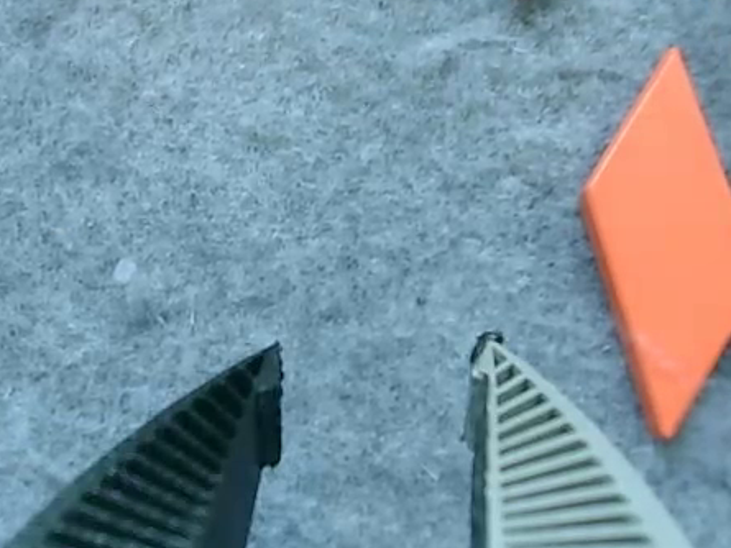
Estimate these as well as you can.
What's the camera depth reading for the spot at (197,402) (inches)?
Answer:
The camera is 4.3 in from the spot at (197,402).
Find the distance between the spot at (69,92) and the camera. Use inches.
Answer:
Around 6.6 in.
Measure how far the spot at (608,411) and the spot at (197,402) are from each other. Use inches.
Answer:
Just about 3.1 in.
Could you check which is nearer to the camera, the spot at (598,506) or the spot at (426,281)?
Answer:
It looks like the spot at (598,506) is nearer.
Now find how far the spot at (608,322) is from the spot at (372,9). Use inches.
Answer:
roughly 3.3 in
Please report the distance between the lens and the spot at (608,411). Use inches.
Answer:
5.6 in.
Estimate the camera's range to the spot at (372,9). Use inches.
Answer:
6.4 in or so.
